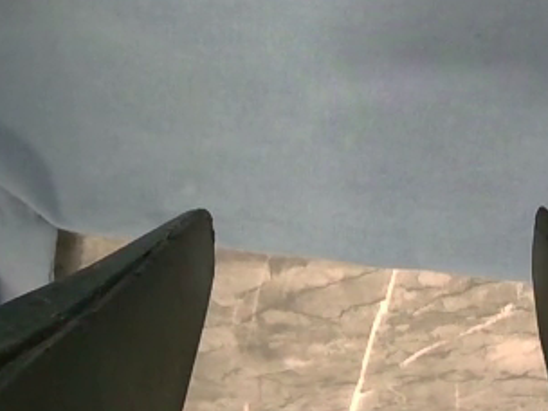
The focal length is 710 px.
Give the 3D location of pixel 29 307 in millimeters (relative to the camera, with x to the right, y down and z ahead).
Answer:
(-32, 13, 102)

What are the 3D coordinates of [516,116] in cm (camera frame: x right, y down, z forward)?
(6.6, -2.4, 18.6)

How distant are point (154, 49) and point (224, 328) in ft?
0.337

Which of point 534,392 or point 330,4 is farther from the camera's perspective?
point 534,392

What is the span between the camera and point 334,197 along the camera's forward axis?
216mm

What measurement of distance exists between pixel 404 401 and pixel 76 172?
0.135 meters

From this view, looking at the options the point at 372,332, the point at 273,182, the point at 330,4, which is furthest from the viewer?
the point at 372,332

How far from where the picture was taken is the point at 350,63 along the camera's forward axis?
0.628 ft

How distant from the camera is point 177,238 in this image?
13.2 centimetres

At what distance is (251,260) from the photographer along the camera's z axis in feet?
0.784

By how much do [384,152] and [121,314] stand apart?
0.113 metres

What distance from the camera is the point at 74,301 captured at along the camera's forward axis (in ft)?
0.333

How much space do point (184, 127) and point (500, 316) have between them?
11.5 centimetres

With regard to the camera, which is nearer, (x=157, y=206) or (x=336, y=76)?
(x=336, y=76)

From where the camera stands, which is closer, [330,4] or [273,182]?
[330,4]

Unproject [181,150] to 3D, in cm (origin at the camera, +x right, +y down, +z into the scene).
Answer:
(-2.7, -1.7, 22.1)

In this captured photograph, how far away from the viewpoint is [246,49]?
198 millimetres

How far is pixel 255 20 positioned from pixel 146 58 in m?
0.035

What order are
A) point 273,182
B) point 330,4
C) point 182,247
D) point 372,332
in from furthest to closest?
point 372,332 → point 273,182 → point 330,4 → point 182,247

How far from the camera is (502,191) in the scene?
19.9 centimetres

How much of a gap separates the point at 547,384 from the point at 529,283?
42 mm

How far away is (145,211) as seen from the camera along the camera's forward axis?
0.236m

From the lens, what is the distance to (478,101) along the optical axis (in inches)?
7.36
